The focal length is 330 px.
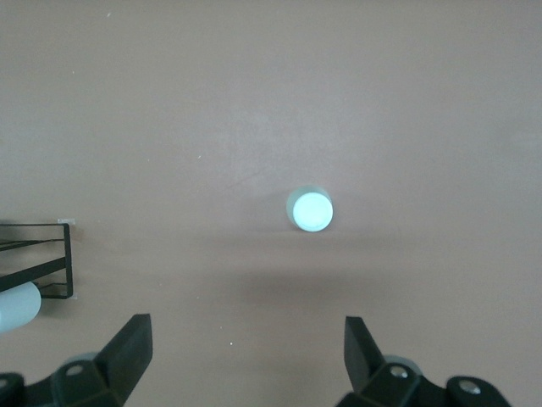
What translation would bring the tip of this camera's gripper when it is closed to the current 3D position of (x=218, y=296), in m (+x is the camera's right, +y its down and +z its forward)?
(-0.084, 0.098, 0.400)

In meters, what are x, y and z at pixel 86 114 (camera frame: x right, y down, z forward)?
(-0.315, -0.154, 0.550)

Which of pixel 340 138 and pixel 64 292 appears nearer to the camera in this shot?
pixel 340 138

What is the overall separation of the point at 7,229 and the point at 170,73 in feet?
1.302

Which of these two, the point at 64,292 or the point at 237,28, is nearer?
the point at 237,28

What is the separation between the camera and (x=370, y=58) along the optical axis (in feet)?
1.718

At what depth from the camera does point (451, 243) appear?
0.540 m

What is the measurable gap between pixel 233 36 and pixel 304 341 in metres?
0.524

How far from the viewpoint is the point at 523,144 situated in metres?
0.524

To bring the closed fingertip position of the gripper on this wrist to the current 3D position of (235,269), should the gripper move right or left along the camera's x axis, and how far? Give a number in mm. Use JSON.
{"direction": "left", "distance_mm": 53}

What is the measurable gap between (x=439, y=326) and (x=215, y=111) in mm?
522

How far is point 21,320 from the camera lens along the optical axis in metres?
0.471

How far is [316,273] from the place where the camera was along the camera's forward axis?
0.554 m

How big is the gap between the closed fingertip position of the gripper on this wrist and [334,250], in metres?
0.403

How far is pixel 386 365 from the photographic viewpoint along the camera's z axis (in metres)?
0.109

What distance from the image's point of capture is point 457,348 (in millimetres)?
552

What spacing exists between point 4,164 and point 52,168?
0.279ft

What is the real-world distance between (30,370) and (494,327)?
819mm

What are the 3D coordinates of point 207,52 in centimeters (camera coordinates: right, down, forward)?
(-10.8, -24.8, 53.4)

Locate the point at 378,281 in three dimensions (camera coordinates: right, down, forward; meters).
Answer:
(0.177, 0.130, 0.550)

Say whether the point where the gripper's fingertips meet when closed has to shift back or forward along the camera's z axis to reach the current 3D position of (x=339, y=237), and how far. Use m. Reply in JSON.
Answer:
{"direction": "forward", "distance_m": 0.384}

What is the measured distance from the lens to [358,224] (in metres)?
0.545

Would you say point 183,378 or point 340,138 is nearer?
point 340,138

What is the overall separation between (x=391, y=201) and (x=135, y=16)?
0.521 metres

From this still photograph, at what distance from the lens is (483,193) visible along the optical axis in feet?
1.746
